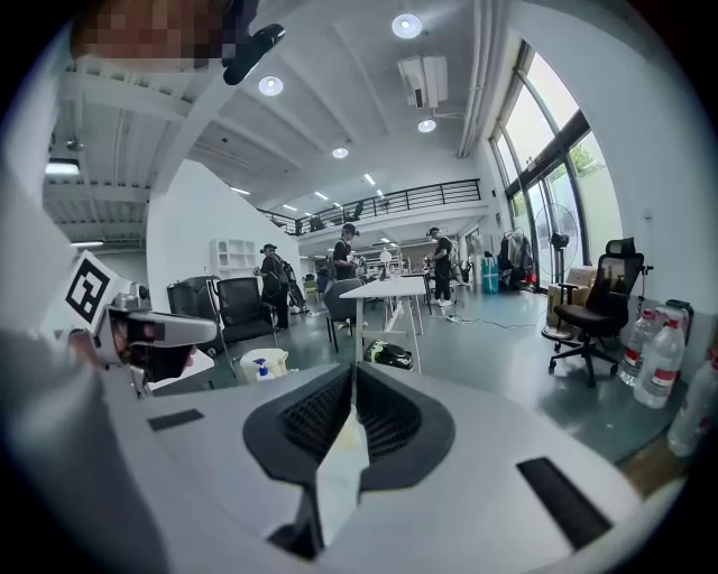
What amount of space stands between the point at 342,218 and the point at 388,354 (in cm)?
644.3

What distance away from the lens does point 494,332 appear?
1.66 meters

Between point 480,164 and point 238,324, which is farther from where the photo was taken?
point 480,164

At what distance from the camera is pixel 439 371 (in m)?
1.23

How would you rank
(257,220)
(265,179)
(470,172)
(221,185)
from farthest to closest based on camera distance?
(265,179)
(470,172)
(257,220)
(221,185)

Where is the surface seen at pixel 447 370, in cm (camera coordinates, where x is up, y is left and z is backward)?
(-72.6, -73.5, -122.9)

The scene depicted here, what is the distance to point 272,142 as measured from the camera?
467.6 centimetres

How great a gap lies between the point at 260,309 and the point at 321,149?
252.83 inches

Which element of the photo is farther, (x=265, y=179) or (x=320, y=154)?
(x=265, y=179)

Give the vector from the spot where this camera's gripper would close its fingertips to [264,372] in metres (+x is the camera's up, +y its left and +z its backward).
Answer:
(-0.254, 0.317, -0.392)

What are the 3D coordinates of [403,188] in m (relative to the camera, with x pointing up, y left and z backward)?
(3.458, -1.623, -5.613)

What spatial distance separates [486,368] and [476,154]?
624.7cm

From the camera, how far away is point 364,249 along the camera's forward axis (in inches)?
306.49

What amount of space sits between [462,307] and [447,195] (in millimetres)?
4215

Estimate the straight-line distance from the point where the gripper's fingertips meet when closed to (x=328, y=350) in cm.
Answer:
195.3

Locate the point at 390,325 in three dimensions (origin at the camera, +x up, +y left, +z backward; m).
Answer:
(-0.350, -0.266, -1.365)

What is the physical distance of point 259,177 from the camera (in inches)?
244.18

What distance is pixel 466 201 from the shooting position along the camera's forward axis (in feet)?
15.29

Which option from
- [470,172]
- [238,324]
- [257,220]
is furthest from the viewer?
[470,172]

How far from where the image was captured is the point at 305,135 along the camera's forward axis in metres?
4.57

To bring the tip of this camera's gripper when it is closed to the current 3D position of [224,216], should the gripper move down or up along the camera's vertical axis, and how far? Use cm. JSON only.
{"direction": "up", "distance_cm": 154.2}

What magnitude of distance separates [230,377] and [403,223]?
5.88 meters

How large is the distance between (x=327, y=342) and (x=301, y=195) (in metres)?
7.19

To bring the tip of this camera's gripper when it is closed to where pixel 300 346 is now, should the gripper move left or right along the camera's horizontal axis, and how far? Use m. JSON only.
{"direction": "left", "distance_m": 0.745}

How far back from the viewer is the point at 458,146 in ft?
14.28

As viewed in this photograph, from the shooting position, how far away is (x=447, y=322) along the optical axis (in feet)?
7.43

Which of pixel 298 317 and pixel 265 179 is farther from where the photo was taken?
pixel 265 179
